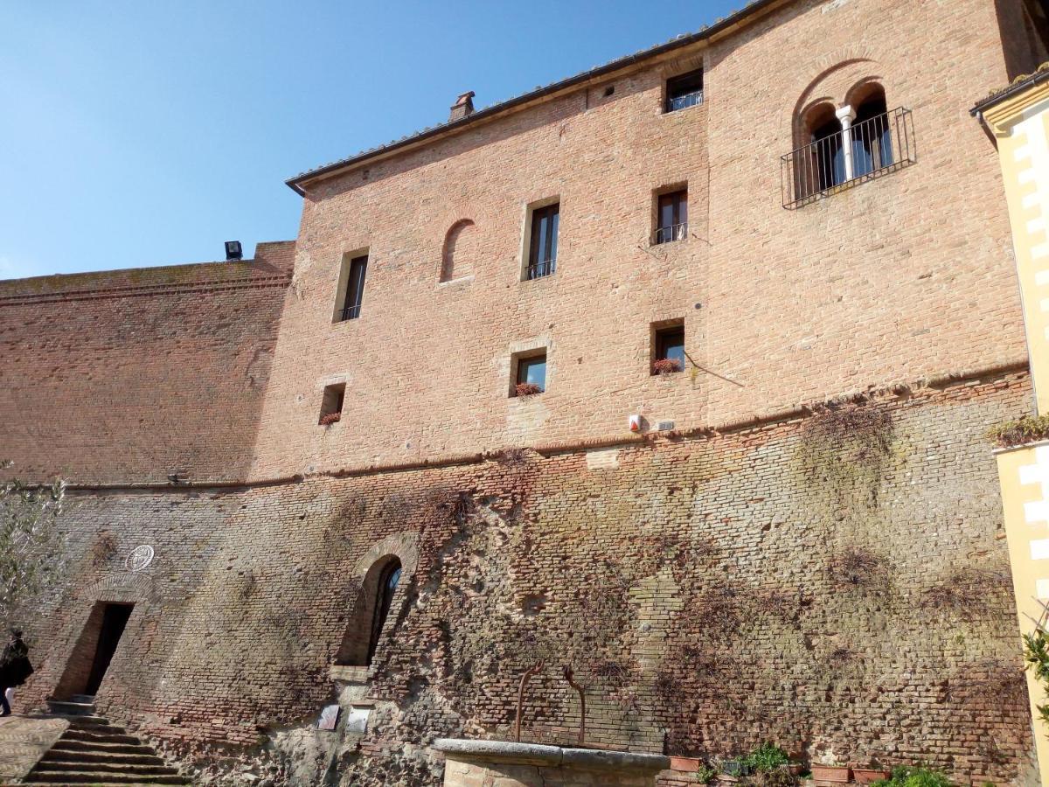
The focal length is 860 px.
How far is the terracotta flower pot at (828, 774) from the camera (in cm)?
849.2
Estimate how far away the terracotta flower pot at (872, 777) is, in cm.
826.6
